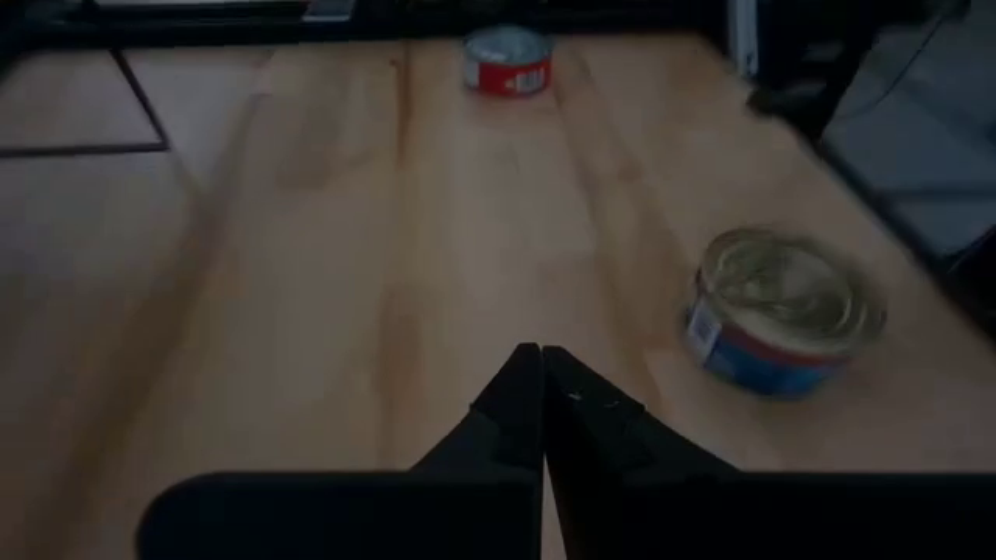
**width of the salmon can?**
7.9 centimeters

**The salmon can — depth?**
23.8 centimeters

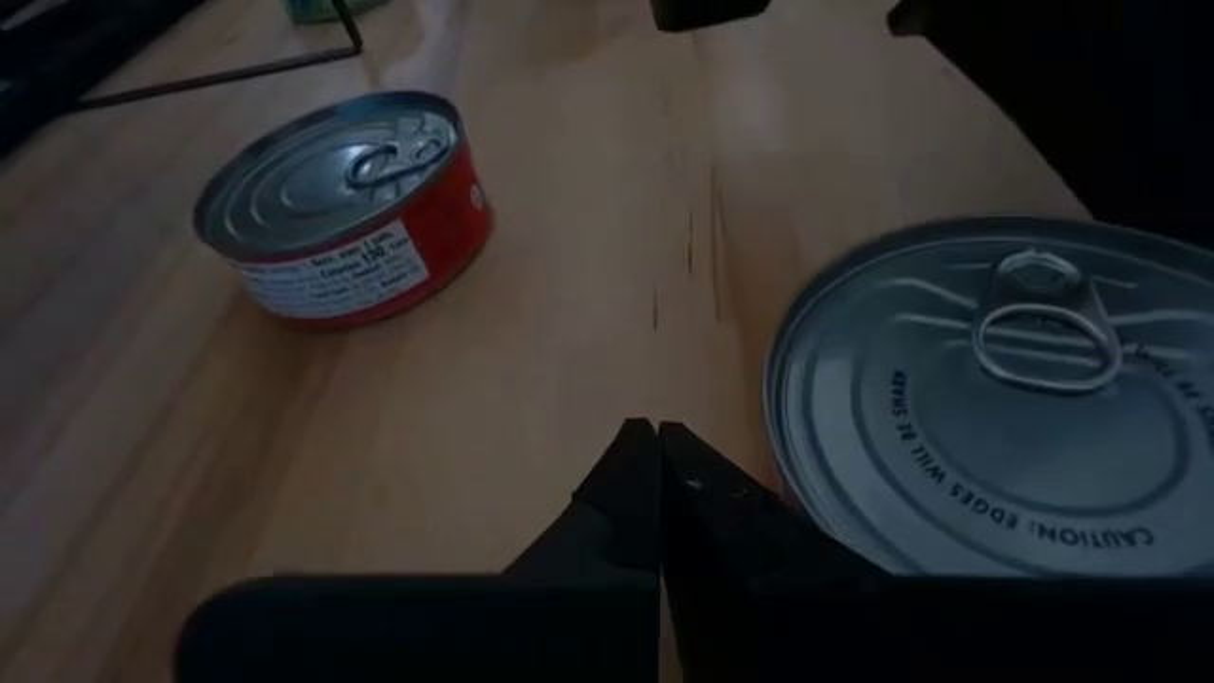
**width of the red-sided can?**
7.2 centimeters

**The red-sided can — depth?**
17.4 centimeters

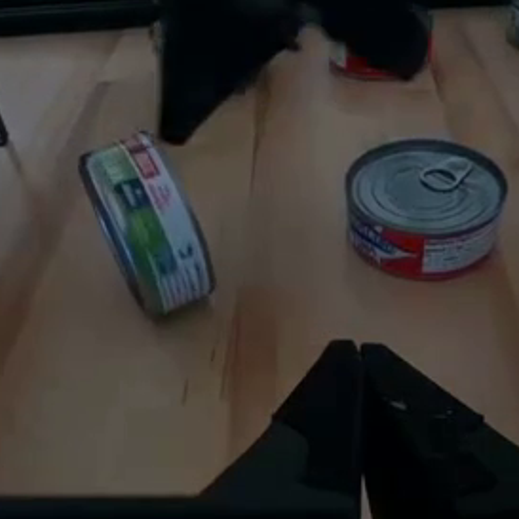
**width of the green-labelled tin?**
3.9 centimeters

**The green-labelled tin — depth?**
25.9 centimeters

